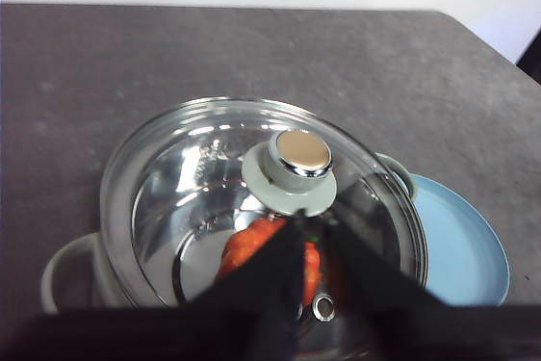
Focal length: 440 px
Query: From the camera's view, which side of the lid, left or right, is farther from the gripper?
Result: left
Query: Fill the blank with left or right so the sentence is correct for the camera view: 'The gripper is not to the ___ of the lid.'
Result: left
